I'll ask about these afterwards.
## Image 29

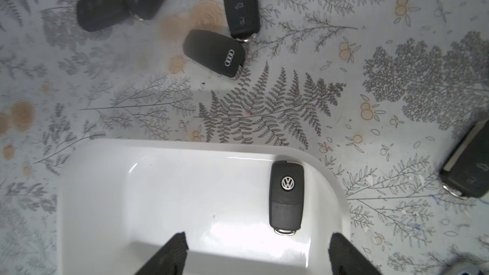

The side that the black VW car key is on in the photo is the left.
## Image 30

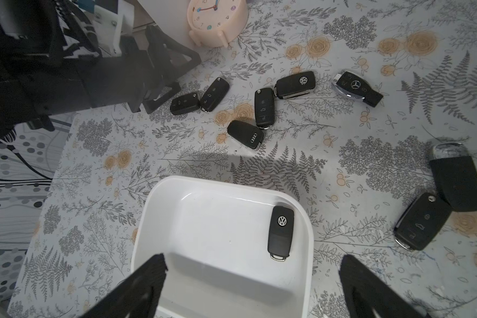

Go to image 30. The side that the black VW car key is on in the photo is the right.
